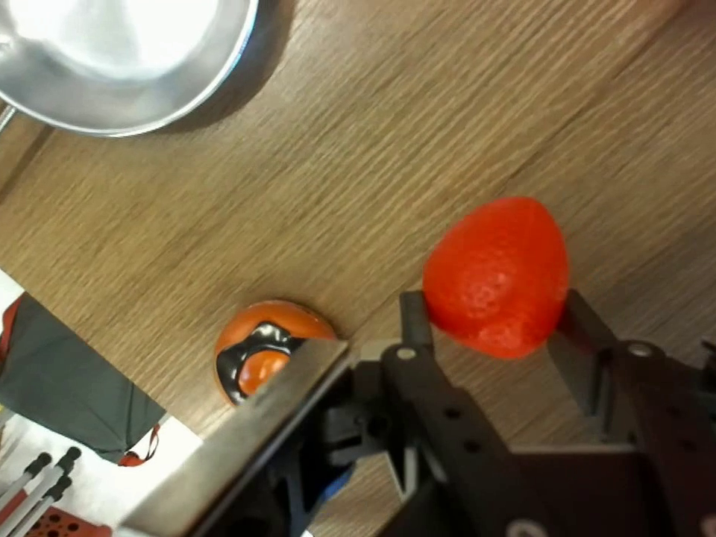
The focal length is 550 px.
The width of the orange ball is 4.2 cm.
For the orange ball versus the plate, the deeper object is the plate.
